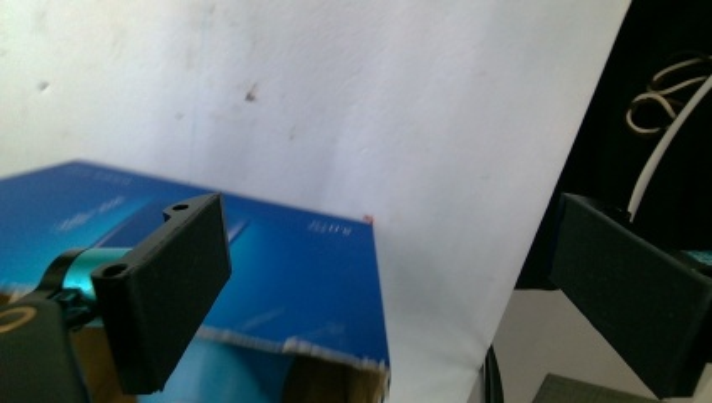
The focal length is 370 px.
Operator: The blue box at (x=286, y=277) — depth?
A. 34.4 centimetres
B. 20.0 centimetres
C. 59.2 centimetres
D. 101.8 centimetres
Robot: B. 20.0 centimetres
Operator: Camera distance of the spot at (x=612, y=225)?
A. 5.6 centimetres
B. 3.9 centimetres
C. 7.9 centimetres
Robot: C. 7.9 centimetres
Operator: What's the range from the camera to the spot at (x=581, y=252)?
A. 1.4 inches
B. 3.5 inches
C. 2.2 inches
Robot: B. 3.5 inches
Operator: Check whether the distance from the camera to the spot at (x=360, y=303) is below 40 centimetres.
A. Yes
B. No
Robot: A. Yes
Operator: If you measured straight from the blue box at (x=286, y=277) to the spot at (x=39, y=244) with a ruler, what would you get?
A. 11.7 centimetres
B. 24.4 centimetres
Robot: A. 11.7 centimetres
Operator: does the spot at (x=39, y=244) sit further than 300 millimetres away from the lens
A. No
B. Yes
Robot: A. No
